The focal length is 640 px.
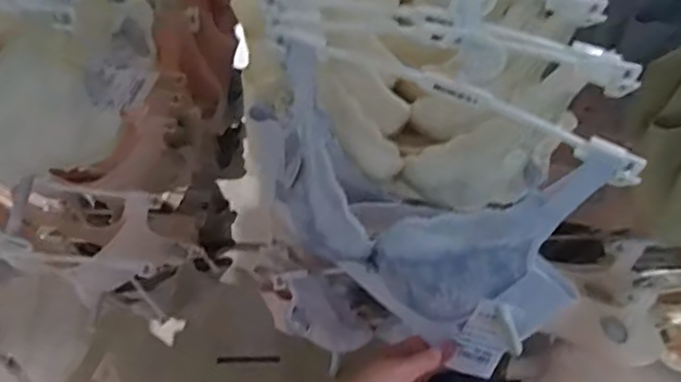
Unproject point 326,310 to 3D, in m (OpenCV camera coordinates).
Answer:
(-0.016, 0.141, 0.753)

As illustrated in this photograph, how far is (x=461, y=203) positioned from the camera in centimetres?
56.6

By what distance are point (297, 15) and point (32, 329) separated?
1255mm

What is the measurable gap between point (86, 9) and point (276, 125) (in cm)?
18.4

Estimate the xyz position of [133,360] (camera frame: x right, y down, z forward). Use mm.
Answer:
(-490, 401, 1510)

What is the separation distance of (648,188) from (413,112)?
258mm

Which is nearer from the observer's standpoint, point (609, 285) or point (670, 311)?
point (609, 285)

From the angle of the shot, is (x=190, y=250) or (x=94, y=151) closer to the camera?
(x=94, y=151)

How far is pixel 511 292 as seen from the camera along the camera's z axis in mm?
556

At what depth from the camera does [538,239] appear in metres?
0.497

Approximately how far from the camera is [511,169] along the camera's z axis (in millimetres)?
577

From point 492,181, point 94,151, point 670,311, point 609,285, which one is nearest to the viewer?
point 492,181

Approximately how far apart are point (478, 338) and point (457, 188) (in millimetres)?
143

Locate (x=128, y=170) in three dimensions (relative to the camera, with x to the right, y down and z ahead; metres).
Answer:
(-0.273, -0.026, 0.818)

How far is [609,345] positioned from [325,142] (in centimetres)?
55.1

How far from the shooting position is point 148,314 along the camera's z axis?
3.650 ft

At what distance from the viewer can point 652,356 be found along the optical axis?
0.838 metres

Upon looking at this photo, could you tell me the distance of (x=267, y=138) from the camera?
0.603 metres

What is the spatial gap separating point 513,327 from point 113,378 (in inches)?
47.15

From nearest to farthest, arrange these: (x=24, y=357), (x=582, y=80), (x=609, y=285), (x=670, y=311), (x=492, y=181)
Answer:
(x=582, y=80), (x=492, y=181), (x=609, y=285), (x=670, y=311), (x=24, y=357)

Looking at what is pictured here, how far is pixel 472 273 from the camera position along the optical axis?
1.730 ft

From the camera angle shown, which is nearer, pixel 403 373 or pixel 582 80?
pixel 582 80

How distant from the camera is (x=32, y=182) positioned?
686 millimetres
